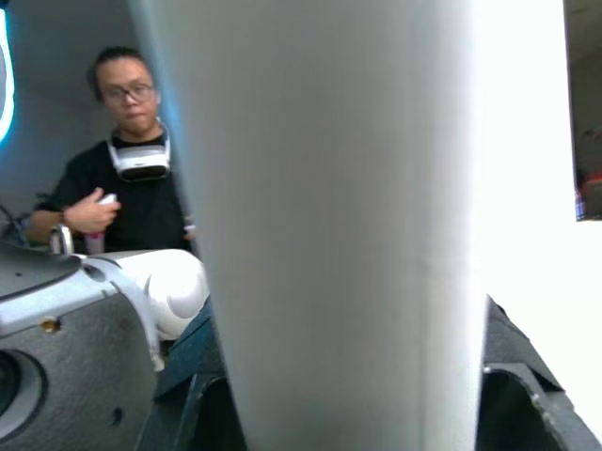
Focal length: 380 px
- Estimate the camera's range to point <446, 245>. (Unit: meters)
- 0.049m or so.
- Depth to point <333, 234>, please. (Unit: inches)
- 1.9in, roughly.
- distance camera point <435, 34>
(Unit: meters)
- Close to 0.042m.
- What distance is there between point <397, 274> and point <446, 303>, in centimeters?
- Somewhere around 0.9cm.
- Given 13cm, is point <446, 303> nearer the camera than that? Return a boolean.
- true
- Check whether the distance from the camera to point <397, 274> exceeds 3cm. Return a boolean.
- true
